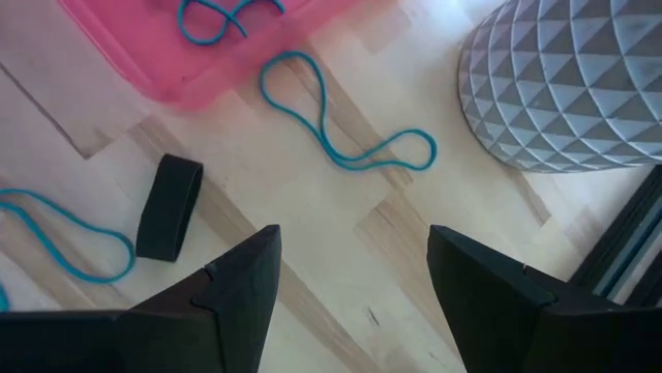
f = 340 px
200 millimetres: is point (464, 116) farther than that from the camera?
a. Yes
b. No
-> a. Yes
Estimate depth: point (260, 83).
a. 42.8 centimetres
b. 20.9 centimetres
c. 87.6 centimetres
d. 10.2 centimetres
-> b. 20.9 centimetres
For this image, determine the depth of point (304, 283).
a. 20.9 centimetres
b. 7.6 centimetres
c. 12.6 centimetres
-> a. 20.9 centimetres
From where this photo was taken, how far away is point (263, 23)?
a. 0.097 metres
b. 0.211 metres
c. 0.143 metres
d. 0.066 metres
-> b. 0.211 metres
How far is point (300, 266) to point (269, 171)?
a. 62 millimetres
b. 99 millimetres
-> a. 62 millimetres
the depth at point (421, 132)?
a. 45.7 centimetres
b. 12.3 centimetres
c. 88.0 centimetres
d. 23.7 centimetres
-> d. 23.7 centimetres
